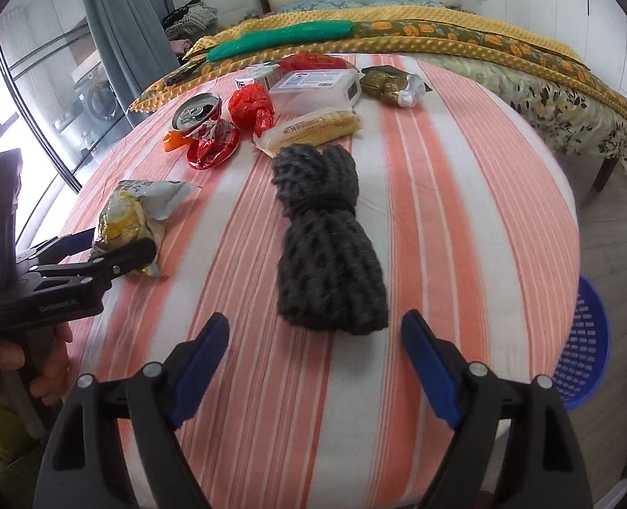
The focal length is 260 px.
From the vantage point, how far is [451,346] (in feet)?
0.28

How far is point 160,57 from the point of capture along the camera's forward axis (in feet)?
3.74

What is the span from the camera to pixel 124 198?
6.15 inches

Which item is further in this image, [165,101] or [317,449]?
[165,101]

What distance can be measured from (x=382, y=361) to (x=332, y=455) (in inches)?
2.03

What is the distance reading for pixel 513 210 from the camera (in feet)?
0.48

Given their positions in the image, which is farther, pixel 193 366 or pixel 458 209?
pixel 458 209

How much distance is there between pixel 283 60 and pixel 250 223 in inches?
9.84

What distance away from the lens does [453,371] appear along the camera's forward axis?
0.234 feet

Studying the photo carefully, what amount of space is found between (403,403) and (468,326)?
0.167 ft

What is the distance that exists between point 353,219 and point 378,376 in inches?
3.03

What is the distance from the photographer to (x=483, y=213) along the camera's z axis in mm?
149

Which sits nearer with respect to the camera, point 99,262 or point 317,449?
point 317,449

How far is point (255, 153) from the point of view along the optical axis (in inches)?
8.93

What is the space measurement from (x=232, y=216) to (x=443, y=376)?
166 millimetres

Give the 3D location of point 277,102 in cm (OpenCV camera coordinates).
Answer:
(-4.0, -17.0, 25.4)

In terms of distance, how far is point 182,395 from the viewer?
65 millimetres

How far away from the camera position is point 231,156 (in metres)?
0.23

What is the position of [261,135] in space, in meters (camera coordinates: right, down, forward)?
(-0.046, -0.105, 0.209)

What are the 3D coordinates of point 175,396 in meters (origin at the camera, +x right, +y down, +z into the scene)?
(-0.042, 0.044, 0.063)

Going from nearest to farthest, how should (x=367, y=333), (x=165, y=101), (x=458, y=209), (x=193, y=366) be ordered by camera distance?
(x=193, y=366) < (x=367, y=333) < (x=458, y=209) < (x=165, y=101)

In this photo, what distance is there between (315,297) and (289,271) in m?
0.02

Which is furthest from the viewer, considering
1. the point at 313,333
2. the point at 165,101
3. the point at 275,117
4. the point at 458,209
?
the point at 165,101
